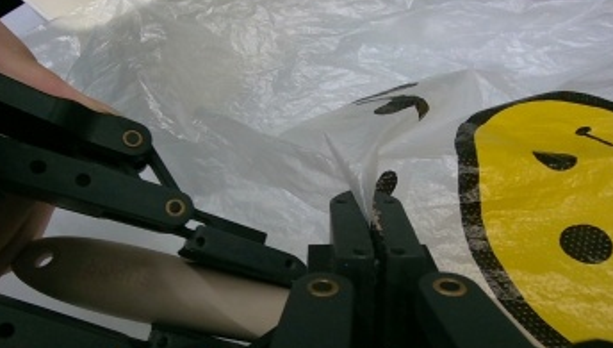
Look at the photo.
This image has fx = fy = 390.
Between the spot at (400, 297) and the spot at (337, 45), the one that lies farther from the camera is the spot at (337, 45).
The distance separating the spot at (487, 341) and the spot at (275, 161) is roughly 15.8 centimetres.
In the comparison between the spot at (375, 40) and the spot at (275, 161), the closer to the camera is the spot at (275, 161).
The estimated depth of the spot at (262, 74) from the camera is 25.8 centimetres.
The distance from the camera to the spot at (487, 341) is 5.2 centimetres.
The estimated distance from the spot at (262, 74) to the spot at (337, 45) is 5.4 centimetres.
